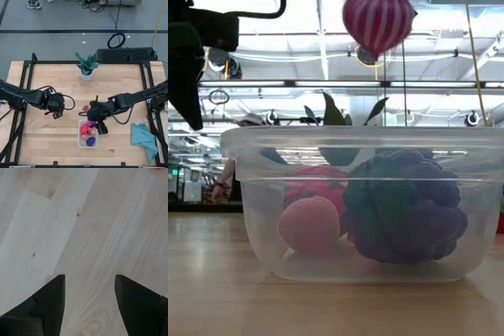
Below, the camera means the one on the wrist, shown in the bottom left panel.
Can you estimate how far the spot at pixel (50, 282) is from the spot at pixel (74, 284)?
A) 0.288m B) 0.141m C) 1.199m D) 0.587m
B) 0.141m
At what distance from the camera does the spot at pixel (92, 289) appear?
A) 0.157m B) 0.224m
B) 0.224m
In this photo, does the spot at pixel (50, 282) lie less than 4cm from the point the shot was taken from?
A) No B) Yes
A) No
